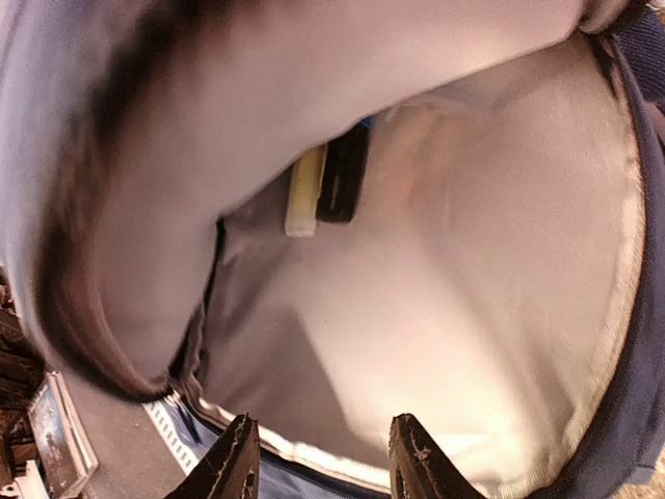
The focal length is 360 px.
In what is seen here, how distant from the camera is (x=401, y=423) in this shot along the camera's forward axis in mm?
86

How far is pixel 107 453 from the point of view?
17.44 inches

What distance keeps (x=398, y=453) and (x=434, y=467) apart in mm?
20

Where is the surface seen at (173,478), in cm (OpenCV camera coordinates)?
(-18.8, 28.6, 35.6)

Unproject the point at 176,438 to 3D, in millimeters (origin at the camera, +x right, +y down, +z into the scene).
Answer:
(-175, 223, 359)

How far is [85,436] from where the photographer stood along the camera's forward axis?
485 millimetres

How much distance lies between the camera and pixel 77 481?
0.42 metres

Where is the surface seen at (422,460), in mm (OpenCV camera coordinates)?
(22, 46, 68)

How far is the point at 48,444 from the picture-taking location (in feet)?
1.53

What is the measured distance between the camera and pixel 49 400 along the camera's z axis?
0.49m

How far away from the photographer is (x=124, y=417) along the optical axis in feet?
1.38

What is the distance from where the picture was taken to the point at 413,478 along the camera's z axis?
68 mm

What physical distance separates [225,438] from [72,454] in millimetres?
628

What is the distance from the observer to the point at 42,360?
1.870 ft
